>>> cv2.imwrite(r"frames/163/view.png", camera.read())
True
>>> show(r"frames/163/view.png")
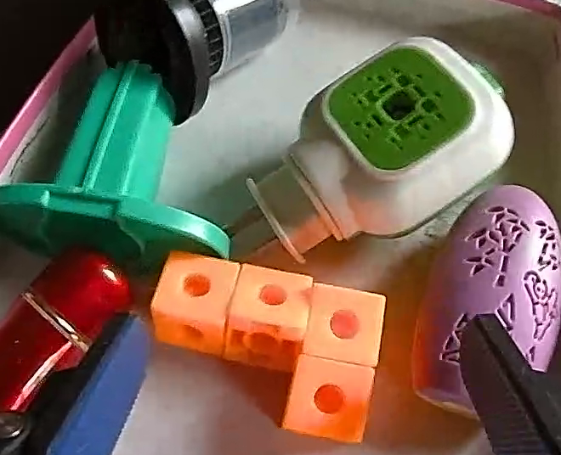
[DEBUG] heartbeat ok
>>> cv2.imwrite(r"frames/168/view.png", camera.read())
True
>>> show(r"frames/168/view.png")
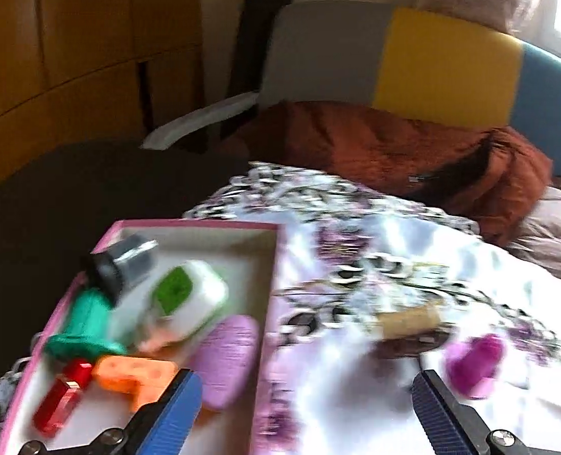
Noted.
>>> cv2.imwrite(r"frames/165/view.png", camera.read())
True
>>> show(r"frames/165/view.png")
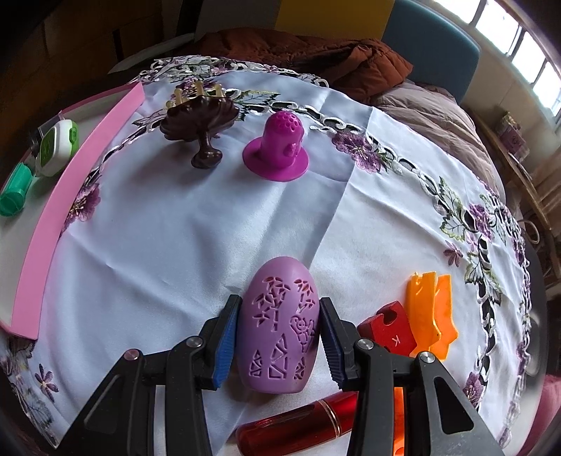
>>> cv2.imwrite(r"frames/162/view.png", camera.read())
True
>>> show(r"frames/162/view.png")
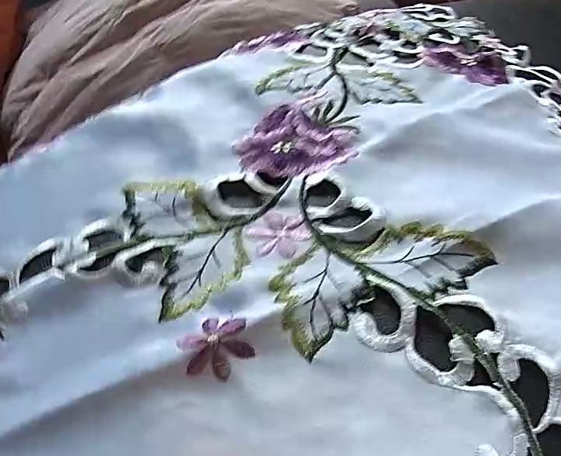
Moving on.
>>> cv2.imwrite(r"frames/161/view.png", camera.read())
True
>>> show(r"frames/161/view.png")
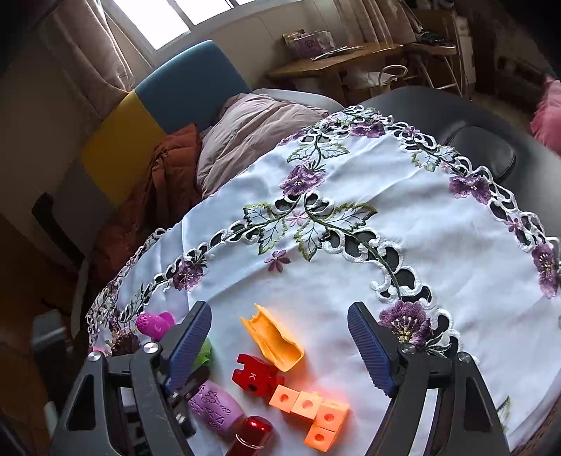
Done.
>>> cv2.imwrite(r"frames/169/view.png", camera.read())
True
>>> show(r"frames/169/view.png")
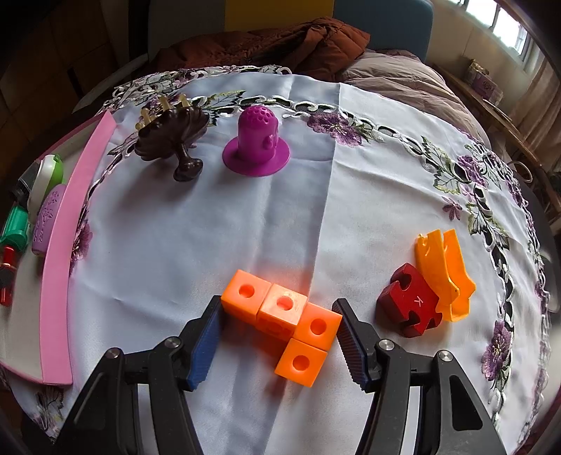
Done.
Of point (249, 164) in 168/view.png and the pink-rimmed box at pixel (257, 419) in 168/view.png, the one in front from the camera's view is the pink-rimmed box at pixel (257, 419) in 168/view.png.
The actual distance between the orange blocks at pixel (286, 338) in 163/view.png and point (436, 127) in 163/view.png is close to 6.8 centimeters.
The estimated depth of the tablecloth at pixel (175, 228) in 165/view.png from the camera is 13.4 centimeters.
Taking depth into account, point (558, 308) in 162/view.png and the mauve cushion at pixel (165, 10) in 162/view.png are 40.9 centimeters apart.
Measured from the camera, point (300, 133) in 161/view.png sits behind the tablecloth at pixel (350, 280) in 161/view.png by 17.8 centimeters.
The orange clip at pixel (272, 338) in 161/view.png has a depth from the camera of 17.7 centimeters.
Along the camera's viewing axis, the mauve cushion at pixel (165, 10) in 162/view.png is 42.1 centimeters out.
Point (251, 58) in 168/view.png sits 103.0 centimeters from the camera.
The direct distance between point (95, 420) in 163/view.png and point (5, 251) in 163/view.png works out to 9.1 centimeters.
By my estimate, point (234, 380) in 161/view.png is 16.9 centimeters from the camera.
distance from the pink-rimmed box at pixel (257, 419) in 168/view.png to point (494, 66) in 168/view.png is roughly 93.2 centimeters
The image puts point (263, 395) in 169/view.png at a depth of 9.7 centimeters.
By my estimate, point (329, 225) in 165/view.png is 15.4 centimeters from the camera.
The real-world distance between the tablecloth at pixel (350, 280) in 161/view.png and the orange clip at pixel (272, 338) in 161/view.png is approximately 8.9 centimeters.
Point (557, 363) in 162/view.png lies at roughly 15.4 centimeters from the camera.
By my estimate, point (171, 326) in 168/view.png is 20.3 centimeters from the camera.
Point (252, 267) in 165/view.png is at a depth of 13.2 centimeters.
